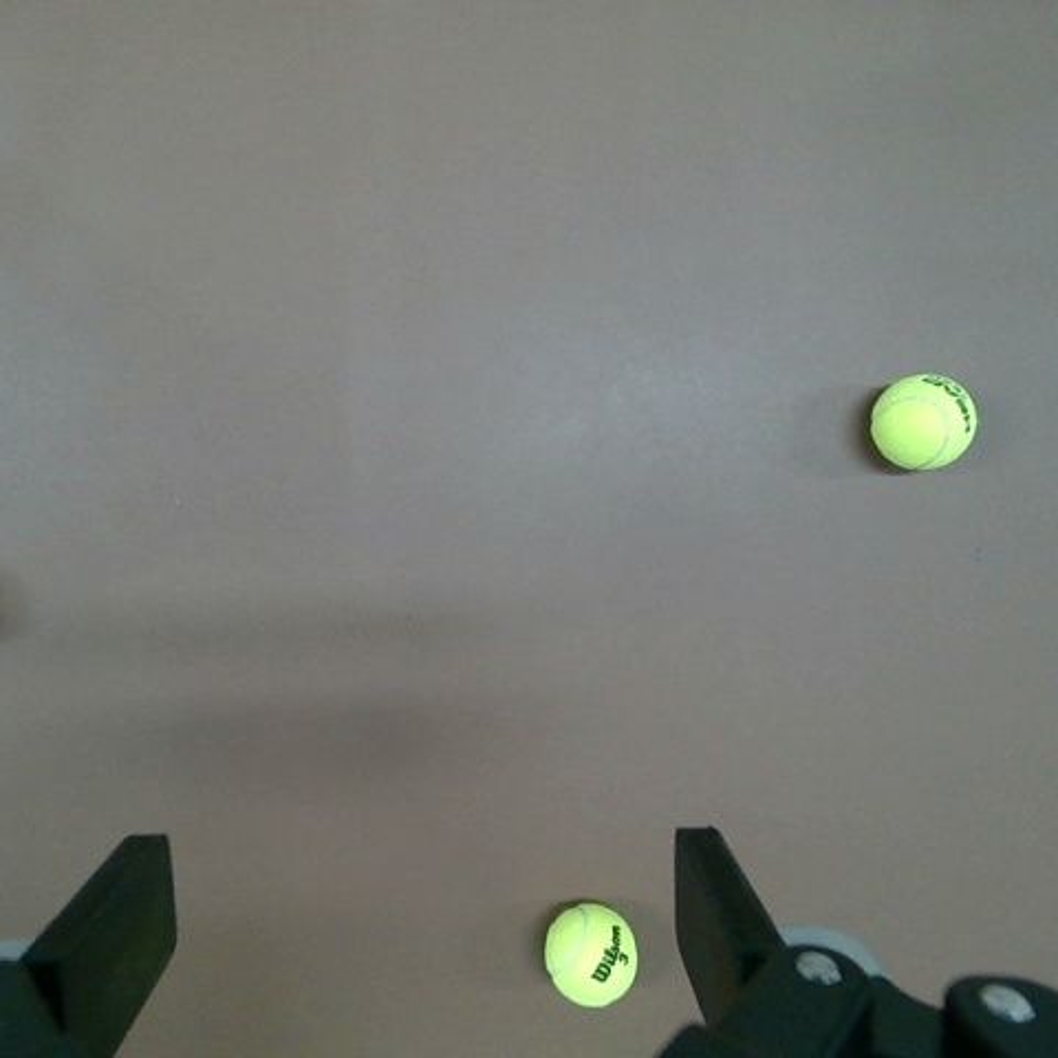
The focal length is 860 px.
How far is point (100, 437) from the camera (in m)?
0.645
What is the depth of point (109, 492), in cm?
64.9
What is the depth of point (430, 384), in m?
0.636
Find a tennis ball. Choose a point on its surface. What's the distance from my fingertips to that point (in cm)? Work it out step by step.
Where the fingertips would meet: pixel (425, 843), depth ~ 16.4 cm
Tennis ball: pixel (591, 948), depth ~ 60.9 cm
Ahead = object depth - fingertip depth = 60.9 - 16.4 = 44.5 cm
Right of the fingertips ~ 9.0 cm
Down from the fingertips ~ 23.9 cm
Total distance = sqrt(ahead**2 + right**2 + down**2) = sqrt(44.5**2 + 9.0**2 + 23.9**2) = 51.3 cm
